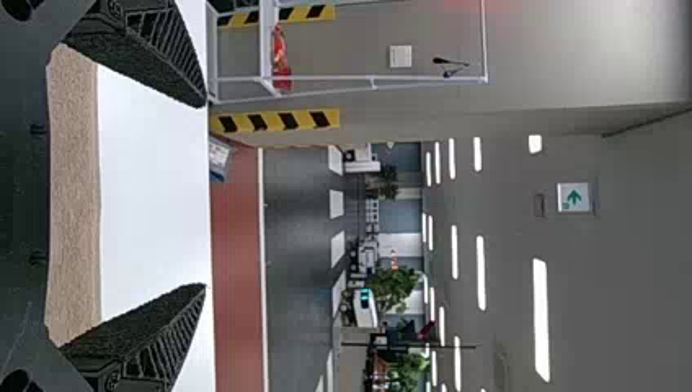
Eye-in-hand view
### Estimate the distance from the camera to pixel (648, 327). No need to be exact.
7 ft

### From where the camera is, is pixel (627, 17) the more distant one compared to pixel (483, 304)? Return a boolean.
false

### How much more remote from the camera is pixel (441, 262) than pixel (482, 173)? No need to be exact.
12 ft

### How far does the camera sit from pixel (508, 98)? No need to be exact.
6 ft

### Could you estimate how far pixel (75, 332) is from the camera? No need to be exact.
1 ft

